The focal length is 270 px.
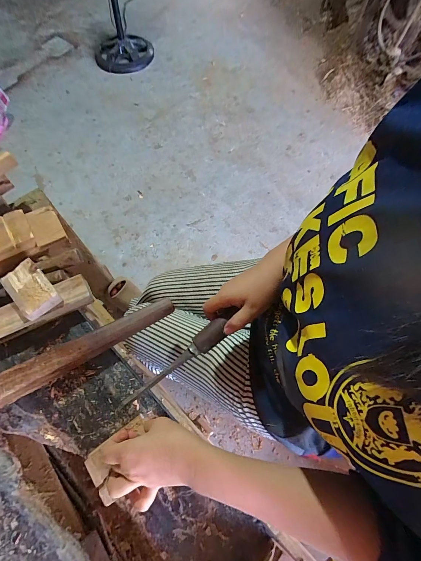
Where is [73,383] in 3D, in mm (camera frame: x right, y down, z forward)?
(-228, 174, 419)

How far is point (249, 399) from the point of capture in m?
0.445

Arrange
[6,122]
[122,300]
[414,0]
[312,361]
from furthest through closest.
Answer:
[414,0] > [6,122] > [122,300] > [312,361]

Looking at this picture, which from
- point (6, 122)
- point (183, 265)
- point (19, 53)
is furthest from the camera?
point (19, 53)

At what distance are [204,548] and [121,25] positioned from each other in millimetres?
2856

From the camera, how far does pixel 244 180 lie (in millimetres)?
1616

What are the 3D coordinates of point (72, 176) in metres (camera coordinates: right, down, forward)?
(-0.768, -0.555, 1.526)

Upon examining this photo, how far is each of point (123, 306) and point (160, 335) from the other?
2.002 ft

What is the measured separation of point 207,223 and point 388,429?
1.334m

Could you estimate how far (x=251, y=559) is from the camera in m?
0.340

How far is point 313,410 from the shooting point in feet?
0.751

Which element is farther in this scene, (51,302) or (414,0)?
(414,0)

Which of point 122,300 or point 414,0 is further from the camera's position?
point 414,0

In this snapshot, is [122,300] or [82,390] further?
[122,300]

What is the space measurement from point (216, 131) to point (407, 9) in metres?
1.208

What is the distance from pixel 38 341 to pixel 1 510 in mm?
257

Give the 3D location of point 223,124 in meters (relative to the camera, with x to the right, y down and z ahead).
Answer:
(0.067, -0.950, 1.840)

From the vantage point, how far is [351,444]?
20.1 cm

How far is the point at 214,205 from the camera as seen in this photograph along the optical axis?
1504mm

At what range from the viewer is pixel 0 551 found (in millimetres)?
313

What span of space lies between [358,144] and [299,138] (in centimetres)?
33.8

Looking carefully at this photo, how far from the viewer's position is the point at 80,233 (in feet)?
4.352

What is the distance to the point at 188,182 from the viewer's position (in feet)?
5.156
